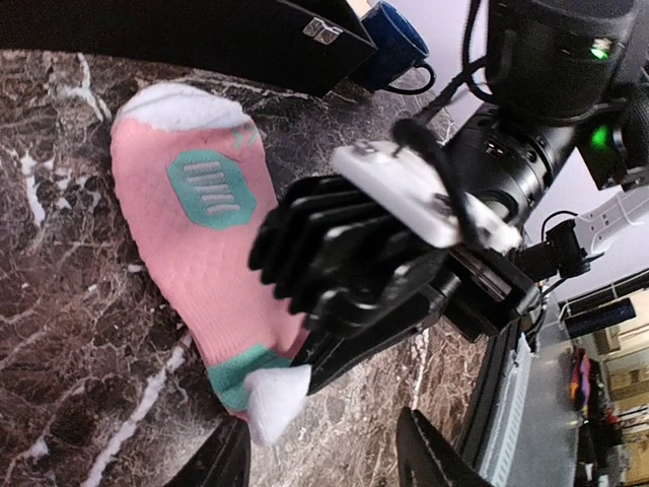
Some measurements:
The pink fabric at x=197, y=264 is placed, relative to the blue mug, to the left in this shot.
From the camera's view, relative to the pink sock, the blue mug is on the right.
For the pink fabric at x=197, y=264 versus the blue mug in the camera frame, the vertical direction is down.
Distance to the camera of the blue mug, compared with the pink sock: farther.
Judged by distance to the camera, the pink fabric at x=197, y=264 versus the blue mug is closer.
